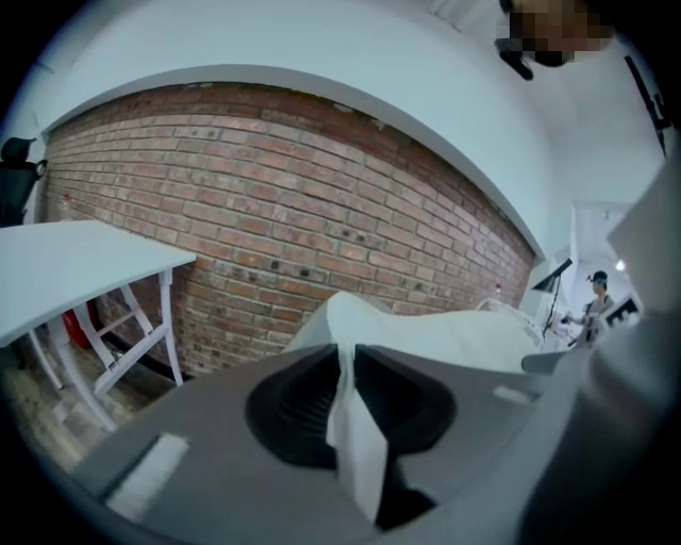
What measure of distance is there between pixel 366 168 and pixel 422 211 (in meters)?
0.299

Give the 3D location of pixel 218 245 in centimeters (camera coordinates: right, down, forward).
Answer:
(-43.7, -8.2, 48.6)

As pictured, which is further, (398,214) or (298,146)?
(398,214)

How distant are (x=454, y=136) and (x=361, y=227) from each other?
0.529 meters

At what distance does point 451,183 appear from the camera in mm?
629

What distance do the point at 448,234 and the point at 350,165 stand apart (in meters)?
0.549

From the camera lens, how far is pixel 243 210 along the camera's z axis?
1.584 ft

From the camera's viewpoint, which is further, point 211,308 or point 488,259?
point 488,259

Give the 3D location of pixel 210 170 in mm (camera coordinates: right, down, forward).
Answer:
(-467, -347, 422)

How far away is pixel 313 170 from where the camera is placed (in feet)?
1.657

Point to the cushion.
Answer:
(353, 410)

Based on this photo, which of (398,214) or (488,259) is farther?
(488,259)

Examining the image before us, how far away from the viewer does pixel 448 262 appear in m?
0.716

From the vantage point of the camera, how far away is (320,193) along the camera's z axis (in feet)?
1.731

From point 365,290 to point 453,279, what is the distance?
0.509 m

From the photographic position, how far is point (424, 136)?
0.469 m

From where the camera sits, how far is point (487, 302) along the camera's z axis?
619 mm

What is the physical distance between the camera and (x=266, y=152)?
45.6cm
